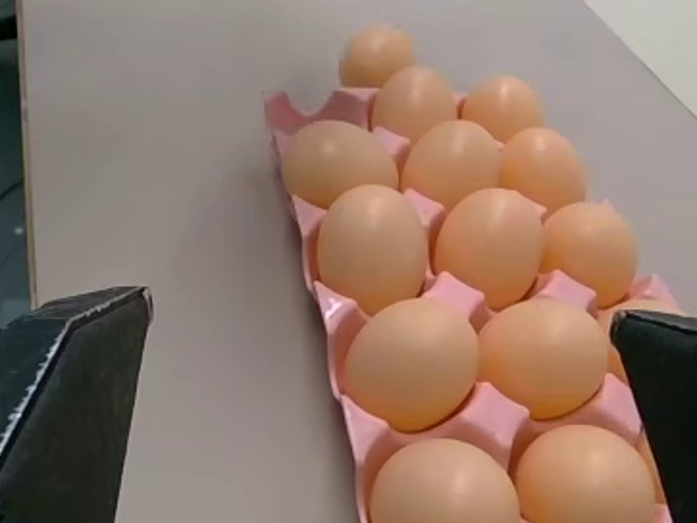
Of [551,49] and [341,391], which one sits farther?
[551,49]

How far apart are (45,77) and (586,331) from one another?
275mm

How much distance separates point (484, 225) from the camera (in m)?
0.274

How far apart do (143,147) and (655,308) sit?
222 millimetres

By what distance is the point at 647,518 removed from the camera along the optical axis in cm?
20.9

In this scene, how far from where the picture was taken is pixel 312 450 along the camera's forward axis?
0.813 ft

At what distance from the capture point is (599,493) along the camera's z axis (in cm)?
20.7

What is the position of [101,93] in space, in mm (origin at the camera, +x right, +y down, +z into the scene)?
(-118, -81, 362)

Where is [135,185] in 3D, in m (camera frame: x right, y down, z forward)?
(-0.089, -0.032, 0.320)

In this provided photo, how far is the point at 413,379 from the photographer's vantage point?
0.225 metres

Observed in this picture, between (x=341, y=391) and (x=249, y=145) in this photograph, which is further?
(x=249, y=145)

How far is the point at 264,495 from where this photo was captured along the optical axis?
23.2cm

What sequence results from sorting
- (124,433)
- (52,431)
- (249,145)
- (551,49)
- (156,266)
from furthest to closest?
1. (551,49)
2. (249,145)
3. (156,266)
4. (124,433)
5. (52,431)

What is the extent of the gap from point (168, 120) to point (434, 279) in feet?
0.528

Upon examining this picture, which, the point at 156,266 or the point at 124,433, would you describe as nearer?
the point at 124,433

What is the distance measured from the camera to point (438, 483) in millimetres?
202

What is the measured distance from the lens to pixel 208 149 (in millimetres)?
347

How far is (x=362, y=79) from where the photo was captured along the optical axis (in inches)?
14.71

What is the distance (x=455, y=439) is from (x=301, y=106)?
8.42 inches

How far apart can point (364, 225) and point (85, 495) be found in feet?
0.631

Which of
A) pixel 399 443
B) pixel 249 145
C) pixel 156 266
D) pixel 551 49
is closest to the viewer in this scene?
pixel 399 443

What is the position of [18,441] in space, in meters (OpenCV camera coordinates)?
(-0.026, 0.014, 0.060)

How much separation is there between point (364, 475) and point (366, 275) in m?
0.070
